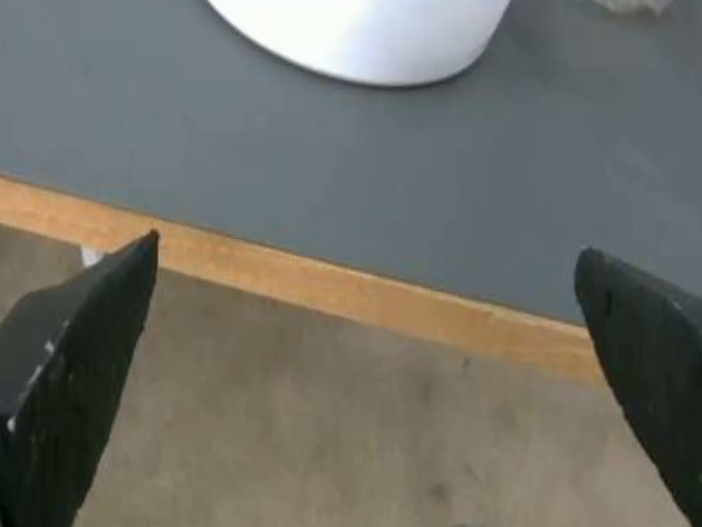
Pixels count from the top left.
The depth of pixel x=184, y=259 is 21.3 cm.
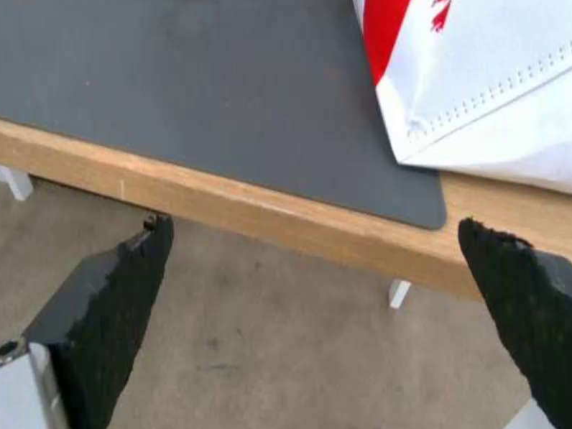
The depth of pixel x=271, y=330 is 101.1 cm.
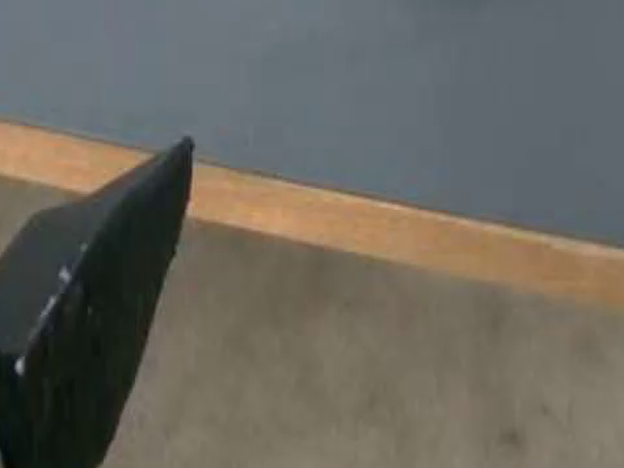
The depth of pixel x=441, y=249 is 21.9 cm.
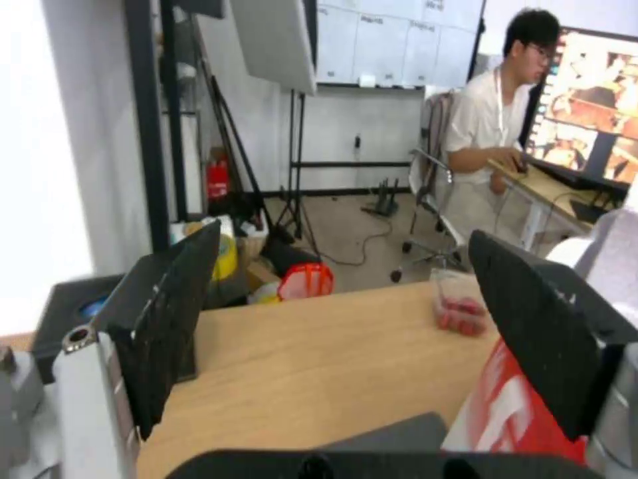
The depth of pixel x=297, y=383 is 54.7 cm.
